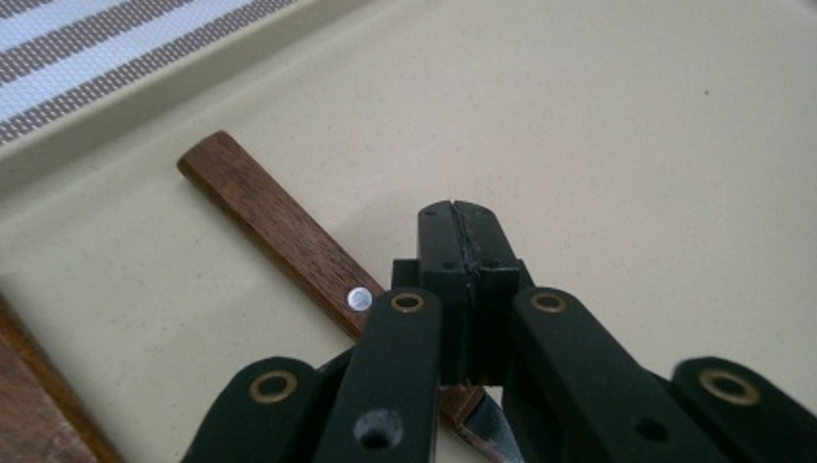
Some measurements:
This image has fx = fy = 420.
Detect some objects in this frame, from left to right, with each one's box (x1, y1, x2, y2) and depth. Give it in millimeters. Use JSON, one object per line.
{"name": "beige tray", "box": [0, 0, 817, 463], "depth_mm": 158}
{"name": "striped woven placemat", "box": [0, 0, 297, 145], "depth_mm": 126}
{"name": "brown wooden board", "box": [177, 131, 486, 434], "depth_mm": 114}

